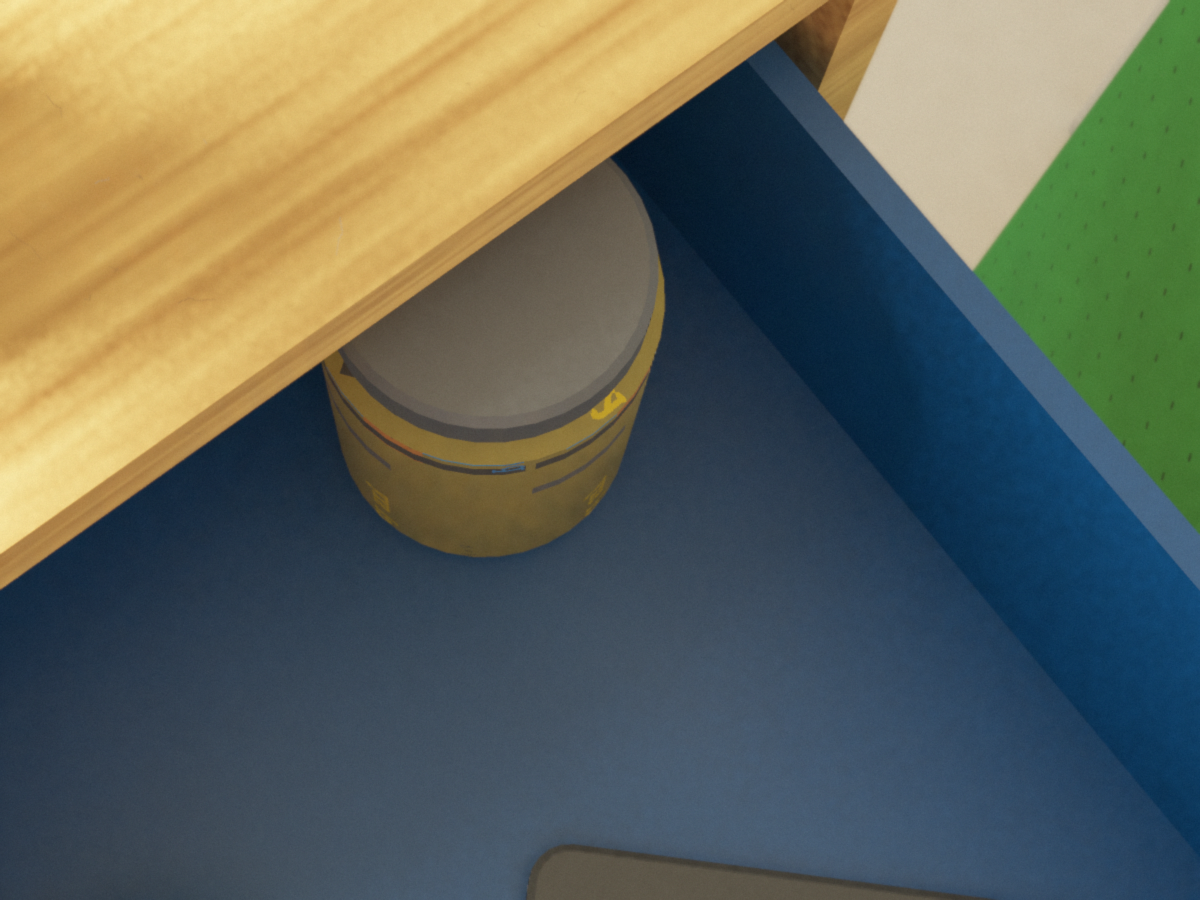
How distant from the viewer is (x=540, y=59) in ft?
1.238

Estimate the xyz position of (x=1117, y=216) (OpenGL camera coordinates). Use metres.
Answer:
(0.219, 0.099, -0.837)

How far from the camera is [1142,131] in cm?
82.6

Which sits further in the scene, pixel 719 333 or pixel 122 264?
pixel 719 333

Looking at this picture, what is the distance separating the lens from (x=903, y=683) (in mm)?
514

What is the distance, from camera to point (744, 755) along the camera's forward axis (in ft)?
1.662

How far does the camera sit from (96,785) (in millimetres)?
494

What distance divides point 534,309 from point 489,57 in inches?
2.15

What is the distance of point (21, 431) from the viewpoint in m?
0.352

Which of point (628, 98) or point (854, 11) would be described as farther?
point (854, 11)

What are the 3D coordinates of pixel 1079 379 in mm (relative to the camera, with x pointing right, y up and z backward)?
(204, 30, -843)

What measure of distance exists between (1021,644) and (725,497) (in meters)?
0.087

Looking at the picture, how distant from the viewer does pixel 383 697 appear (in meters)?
0.504

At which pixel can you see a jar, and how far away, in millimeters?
[508,377], 401 millimeters

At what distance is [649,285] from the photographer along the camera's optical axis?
0.408m

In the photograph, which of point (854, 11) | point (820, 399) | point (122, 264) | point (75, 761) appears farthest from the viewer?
point (820, 399)

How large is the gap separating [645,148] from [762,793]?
0.561ft

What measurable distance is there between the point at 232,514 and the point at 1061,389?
218mm
